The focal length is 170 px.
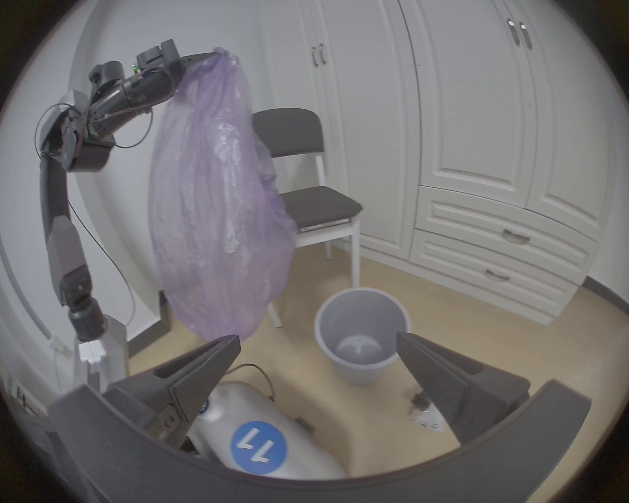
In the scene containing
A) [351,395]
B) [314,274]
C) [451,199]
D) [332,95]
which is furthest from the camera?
[314,274]

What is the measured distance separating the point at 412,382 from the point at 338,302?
0.36 meters

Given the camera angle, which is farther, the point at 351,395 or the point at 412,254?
the point at 412,254

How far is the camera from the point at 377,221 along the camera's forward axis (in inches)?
30.97

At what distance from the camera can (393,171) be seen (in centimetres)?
60.3

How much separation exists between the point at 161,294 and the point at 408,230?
1410 millimetres

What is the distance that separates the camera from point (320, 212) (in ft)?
1.48

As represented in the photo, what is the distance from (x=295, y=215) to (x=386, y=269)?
0.63 metres

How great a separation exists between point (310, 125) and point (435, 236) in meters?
0.70

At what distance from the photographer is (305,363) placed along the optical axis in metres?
0.52

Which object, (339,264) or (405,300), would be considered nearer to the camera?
(405,300)

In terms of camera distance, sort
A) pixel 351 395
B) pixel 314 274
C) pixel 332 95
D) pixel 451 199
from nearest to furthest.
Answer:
pixel 351 395 → pixel 451 199 → pixel 332 95 → pixel 314 274

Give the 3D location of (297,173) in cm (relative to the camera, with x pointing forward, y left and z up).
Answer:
(98.3, 10.3, 48.1)

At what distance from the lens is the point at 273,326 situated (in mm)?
671

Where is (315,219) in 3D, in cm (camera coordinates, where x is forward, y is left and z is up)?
(44.3, -0.3, 8.7)

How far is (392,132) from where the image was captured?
52.2 cm

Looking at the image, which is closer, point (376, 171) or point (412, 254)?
point (376, 171)

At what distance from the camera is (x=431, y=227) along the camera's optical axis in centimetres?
60.5

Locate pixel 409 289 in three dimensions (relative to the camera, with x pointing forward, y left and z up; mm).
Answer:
(719, -442, -172)

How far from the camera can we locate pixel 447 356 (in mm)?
54

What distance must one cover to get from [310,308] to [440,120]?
0.88 m

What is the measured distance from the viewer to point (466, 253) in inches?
21.18

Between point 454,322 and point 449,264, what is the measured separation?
244 millimetres
